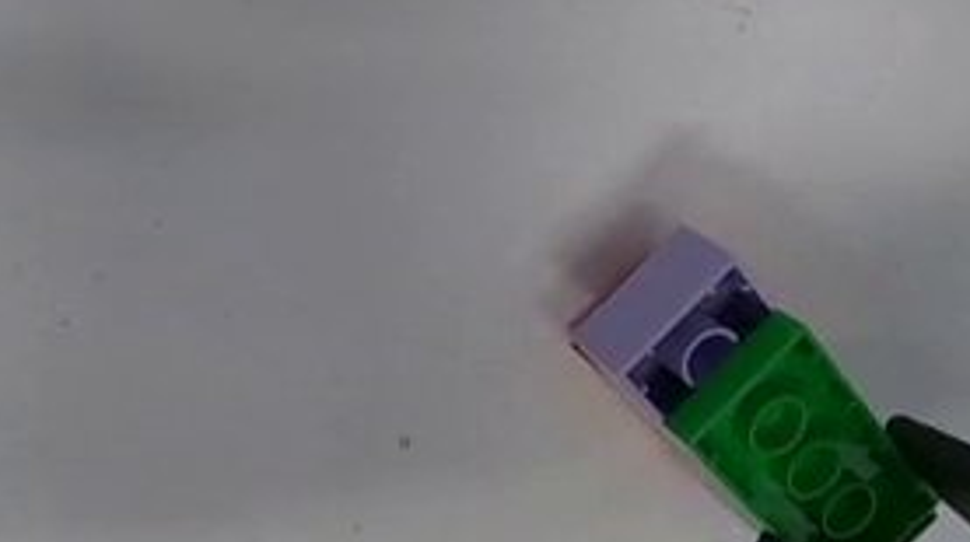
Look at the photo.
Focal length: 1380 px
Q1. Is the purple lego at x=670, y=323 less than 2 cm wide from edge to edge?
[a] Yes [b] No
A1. b

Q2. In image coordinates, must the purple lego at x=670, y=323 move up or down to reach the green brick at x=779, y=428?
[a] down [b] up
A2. a

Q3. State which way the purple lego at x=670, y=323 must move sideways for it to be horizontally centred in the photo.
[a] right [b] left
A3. b

